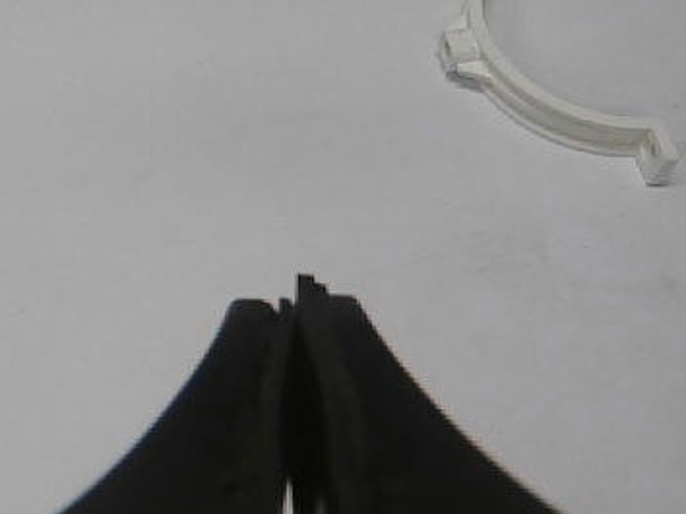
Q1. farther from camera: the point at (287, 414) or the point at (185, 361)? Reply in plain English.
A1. The point at (185, 361) sits farther back.

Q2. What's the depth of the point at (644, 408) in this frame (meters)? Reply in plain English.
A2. I'd say 0.355 meters.

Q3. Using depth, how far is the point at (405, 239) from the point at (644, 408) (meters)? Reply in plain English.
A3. Estimated: 0.103 meters.

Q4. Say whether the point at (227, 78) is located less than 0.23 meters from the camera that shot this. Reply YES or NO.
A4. NO

